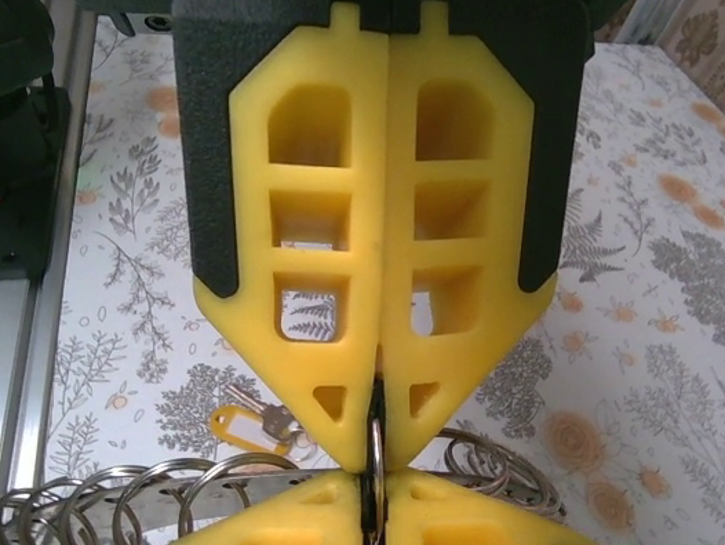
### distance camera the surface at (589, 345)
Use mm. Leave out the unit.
392

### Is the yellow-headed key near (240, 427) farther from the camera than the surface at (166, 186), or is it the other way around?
surface at (166, 186)

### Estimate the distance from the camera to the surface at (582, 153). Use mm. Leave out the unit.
544

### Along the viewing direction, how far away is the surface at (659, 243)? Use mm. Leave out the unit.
477

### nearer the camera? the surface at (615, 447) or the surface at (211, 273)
surface at (211, 273)

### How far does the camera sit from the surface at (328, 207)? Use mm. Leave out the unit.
74

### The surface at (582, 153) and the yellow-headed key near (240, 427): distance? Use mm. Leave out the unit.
430

